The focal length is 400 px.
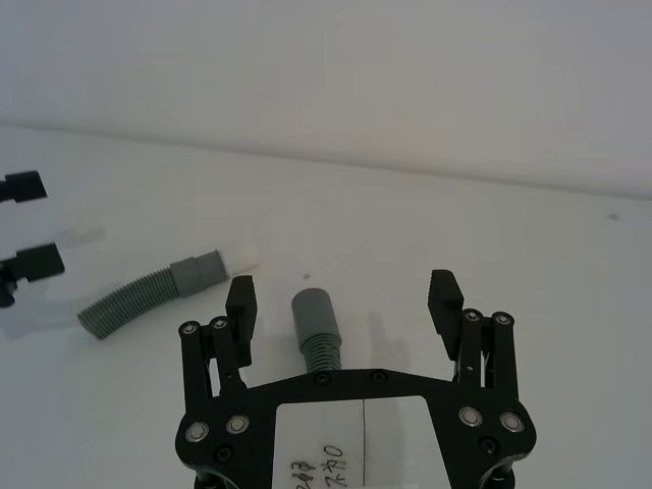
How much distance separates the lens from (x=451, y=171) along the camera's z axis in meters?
0.40

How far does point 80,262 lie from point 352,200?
23.9cm

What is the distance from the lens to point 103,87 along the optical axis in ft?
1.40

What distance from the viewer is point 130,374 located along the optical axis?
0.26m

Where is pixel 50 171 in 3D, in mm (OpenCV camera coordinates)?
(-295, -77, 421)

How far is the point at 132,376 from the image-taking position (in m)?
0.25

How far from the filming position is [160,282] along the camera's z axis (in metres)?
0.28

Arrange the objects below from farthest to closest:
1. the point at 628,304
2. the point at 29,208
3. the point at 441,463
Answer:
the point at 29,208 → the point at 628,304 → the point at 441,463

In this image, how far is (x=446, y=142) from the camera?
382 mm

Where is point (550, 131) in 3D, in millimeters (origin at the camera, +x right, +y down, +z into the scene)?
(198, -100, 353)

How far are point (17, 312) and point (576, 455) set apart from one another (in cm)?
37.9

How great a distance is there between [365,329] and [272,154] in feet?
0.78

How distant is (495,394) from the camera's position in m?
0.11

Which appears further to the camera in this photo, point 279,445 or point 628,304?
point 628,304

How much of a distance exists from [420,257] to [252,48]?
24.0cm

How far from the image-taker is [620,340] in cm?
26.7

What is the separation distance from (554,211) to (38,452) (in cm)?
42.2

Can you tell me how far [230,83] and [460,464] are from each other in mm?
384

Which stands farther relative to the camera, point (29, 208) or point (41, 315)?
point (29, 208)

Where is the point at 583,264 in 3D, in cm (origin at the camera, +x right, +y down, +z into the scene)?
(20.4, 1.6, 31.8)

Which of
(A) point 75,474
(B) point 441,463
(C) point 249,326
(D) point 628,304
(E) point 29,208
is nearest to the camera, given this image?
(B) point 441,463

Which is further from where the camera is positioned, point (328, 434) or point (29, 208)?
point (29, 208)

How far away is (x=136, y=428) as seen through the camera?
0.23 metres
